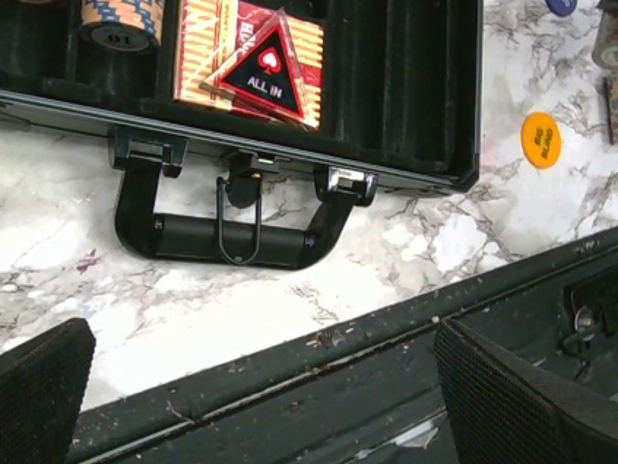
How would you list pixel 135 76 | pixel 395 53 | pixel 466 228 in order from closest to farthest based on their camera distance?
pixel 135 76 → pixel 395 53 → pixel 466 228

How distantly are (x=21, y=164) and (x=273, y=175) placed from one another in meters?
0.144

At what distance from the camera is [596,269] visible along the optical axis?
1.768ft

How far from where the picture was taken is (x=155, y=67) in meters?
0.301

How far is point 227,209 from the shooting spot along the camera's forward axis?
0.336m

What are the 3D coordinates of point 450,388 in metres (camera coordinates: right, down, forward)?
(0.034, 0.038, 0.137)

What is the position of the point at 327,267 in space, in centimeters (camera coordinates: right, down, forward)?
(1.2, 2.4, 38.1)

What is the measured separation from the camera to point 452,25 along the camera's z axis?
406 millimetres

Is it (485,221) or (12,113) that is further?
(485,221)

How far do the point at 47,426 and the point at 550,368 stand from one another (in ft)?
1.510

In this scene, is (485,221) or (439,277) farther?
(485,221)

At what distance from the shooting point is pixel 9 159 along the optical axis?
28.4cm

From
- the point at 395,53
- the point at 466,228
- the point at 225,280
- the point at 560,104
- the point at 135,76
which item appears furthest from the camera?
the point at 560,104

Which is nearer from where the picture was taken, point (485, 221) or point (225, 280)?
point (225, 280)

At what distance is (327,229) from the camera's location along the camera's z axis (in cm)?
35.0

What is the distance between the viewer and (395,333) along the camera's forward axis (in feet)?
1.350

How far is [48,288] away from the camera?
0.289 m

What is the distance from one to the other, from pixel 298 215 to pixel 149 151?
0.119 metres

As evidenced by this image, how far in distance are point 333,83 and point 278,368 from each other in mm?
184

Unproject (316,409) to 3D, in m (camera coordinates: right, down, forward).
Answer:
(0.005, 0.116, 0.370)

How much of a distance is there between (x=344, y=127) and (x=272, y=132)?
0.076m

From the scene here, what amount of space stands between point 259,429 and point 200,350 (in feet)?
0.211

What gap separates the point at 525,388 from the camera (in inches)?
3.82
